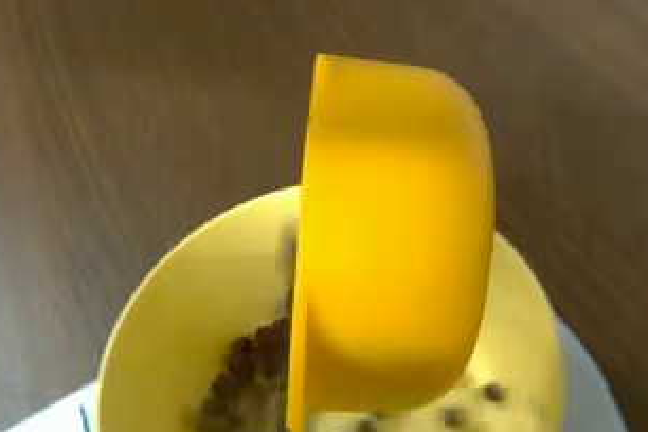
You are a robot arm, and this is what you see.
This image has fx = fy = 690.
Q1. I need the width of the yellow scoop near (397, 183). [cm]
A1. Edge to edge, the yellow scoop near (397, 183) spans 2.8 centimeters.

Q2. How long is the yellow scoop near (397, 183) in reality? [cm]
A2. The longest measurement of the yellow scoop near (397, 183) is around 5.4 centimeters.

Q3. Which lies at a shorter distance from the camera: the yellow scoop near (397, 183) or the pale-yellow bowl near (212, 291)?
A3. Of the yellow scoop near (397, 183) and the pale-yellow bowl near (212, 291), the lower depth value goes to the yellow scoop.

